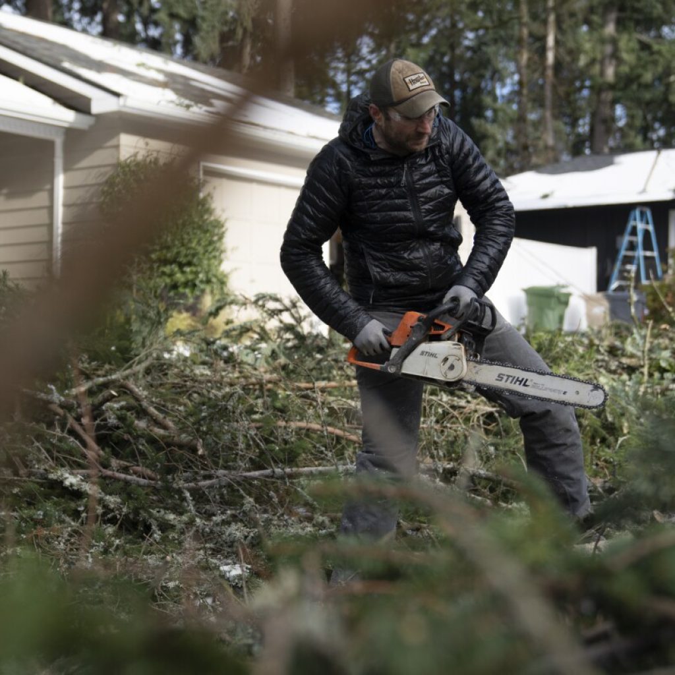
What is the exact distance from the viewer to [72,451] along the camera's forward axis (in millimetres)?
4164

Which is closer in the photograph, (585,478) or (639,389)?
(585,478)

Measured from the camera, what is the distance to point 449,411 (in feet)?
15.3

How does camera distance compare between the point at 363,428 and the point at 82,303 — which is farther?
the point at 363,428

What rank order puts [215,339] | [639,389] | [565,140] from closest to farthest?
[639,389], [215,339], [565,140]

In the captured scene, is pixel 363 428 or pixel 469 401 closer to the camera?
pixel 363 428

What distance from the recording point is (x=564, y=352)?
6043 mm

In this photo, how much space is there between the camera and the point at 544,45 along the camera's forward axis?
29484mm

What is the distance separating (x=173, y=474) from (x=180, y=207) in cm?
353

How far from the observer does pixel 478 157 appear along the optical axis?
11.2 feet

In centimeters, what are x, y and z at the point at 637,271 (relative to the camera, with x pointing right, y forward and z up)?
(669, 1925, 146)

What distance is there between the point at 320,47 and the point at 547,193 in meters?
20.8

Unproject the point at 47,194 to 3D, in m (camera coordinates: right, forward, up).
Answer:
(-0.59, 1.76, 0.29)

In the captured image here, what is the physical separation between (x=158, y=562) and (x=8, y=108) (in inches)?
283

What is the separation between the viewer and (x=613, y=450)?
14.9 ft

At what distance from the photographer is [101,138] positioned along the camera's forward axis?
31.3ft

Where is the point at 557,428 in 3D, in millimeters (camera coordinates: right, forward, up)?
(855, 3359, -355)

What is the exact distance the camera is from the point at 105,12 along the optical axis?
24266mm

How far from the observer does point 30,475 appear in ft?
13.0

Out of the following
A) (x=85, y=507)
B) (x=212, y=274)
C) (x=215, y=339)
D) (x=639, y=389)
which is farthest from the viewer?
(x=212, y=274)

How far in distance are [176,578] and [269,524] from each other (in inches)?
32.4

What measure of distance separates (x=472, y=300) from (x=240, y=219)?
26.3ft

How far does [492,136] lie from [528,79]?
4627 mm
